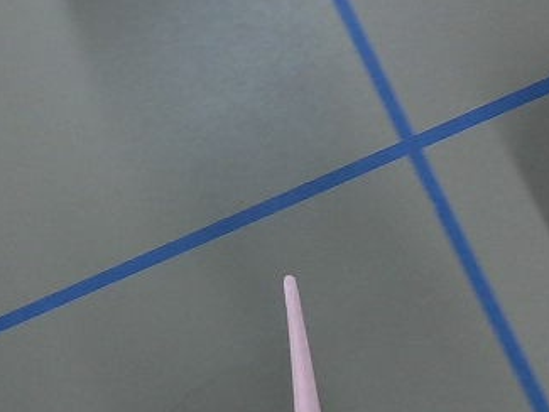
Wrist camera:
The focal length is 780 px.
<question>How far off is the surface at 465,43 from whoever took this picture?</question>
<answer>51.3 centimeters</answer>
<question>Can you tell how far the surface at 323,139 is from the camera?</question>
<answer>51.9 centimeters</answer>
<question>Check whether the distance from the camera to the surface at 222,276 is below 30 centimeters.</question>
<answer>no</answer>
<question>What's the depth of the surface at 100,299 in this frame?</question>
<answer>52.8 centimeters</answer>
